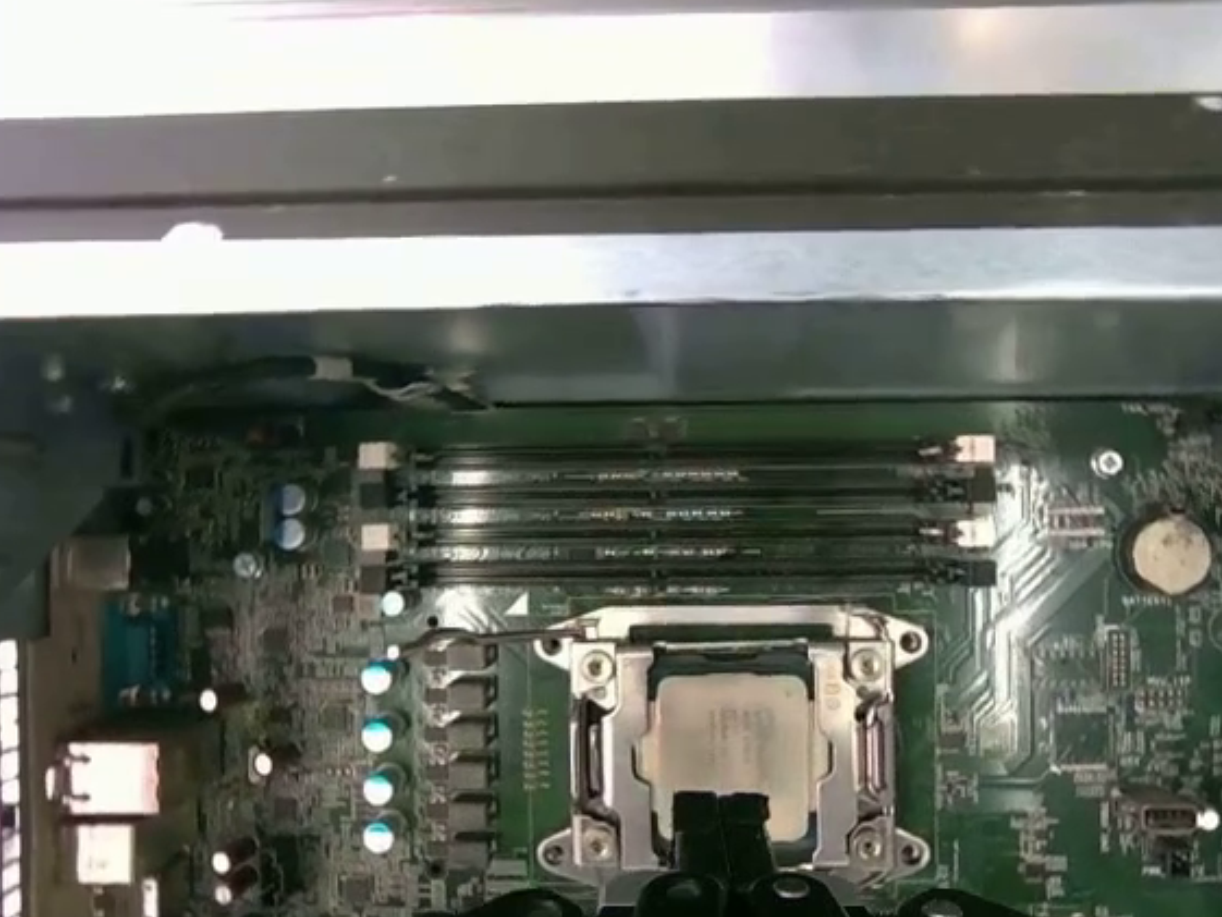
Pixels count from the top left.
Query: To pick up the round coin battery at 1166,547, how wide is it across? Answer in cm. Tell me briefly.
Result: 2.3 cm or so.
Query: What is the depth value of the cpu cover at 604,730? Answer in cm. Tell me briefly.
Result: Its depth is about 22.2 cm.
